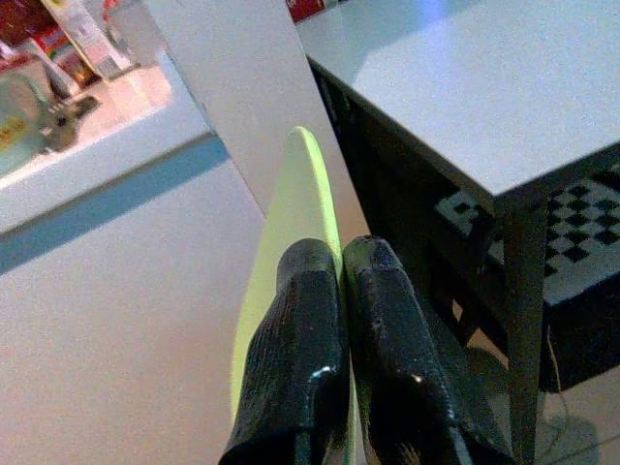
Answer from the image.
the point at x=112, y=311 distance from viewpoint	42.9 cm.
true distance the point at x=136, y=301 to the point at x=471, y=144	36.9 cm.
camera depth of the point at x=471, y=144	25.2 cm.
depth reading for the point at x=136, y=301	42.8 cm.
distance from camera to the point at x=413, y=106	32.5 cm.
